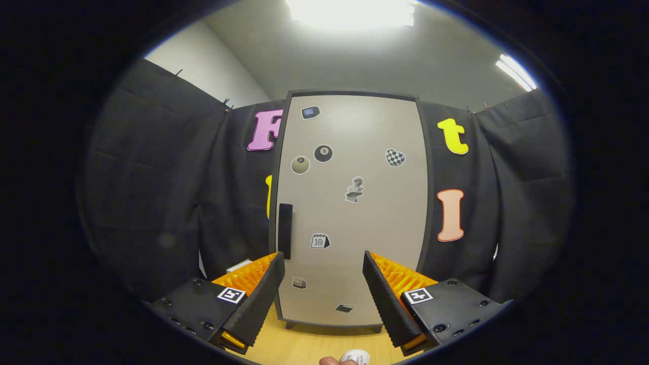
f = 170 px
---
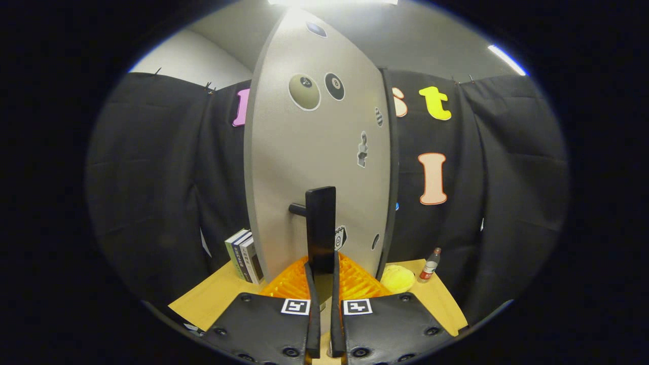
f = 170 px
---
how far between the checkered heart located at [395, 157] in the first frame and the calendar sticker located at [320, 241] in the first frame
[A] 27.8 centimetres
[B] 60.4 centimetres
A
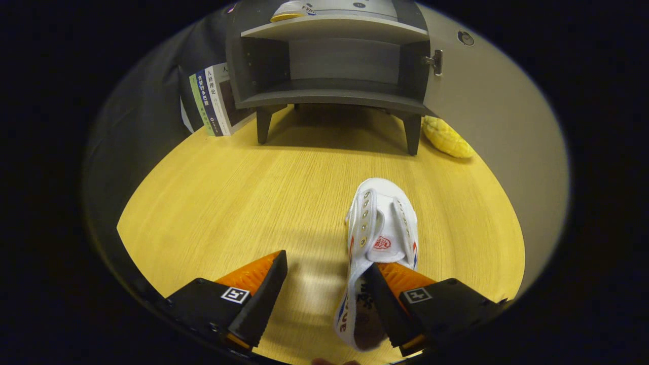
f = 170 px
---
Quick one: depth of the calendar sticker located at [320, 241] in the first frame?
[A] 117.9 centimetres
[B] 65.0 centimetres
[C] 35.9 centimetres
C
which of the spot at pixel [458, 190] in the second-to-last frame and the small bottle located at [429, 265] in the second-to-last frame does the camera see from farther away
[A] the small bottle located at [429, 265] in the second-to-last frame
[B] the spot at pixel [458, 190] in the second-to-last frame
B
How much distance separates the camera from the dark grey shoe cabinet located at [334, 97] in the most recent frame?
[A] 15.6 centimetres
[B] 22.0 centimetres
B
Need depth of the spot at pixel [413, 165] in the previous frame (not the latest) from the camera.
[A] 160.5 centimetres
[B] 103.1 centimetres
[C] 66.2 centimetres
C
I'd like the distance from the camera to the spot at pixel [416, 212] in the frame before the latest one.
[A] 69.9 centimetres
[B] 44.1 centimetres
A
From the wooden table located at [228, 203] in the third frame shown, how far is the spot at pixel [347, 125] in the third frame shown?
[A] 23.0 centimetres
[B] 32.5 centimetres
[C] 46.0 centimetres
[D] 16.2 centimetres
B
